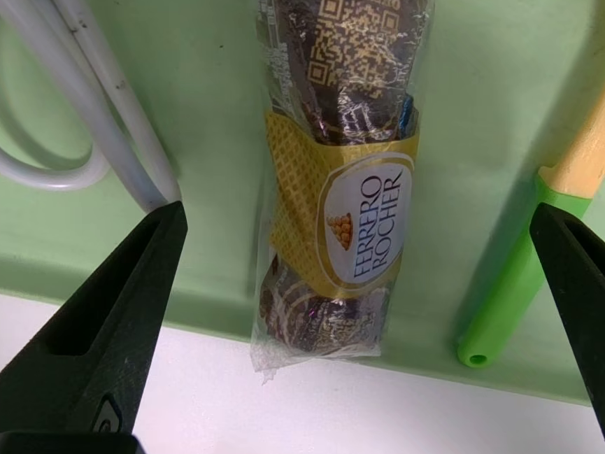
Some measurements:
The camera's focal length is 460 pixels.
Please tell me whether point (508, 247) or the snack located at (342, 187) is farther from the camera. point (508, 247)
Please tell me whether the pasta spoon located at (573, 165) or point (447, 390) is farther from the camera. point (447, 390)
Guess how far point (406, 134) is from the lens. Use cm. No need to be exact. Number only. 11
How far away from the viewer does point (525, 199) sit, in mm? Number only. 142
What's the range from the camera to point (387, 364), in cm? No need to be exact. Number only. 17
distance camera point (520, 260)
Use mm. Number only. 142
